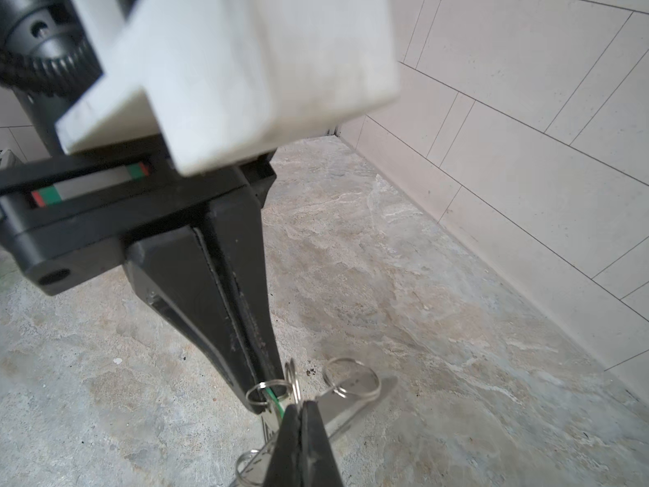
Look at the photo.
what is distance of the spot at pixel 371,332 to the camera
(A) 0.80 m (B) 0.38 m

B

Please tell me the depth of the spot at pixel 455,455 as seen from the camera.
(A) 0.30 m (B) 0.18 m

A

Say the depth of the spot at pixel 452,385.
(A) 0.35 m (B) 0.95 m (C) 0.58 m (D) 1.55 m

A

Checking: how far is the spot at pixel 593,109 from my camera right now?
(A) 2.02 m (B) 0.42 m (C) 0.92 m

B

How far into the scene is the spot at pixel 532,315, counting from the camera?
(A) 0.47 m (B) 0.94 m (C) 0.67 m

A

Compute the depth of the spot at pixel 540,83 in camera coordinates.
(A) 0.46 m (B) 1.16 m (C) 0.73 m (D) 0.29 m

A

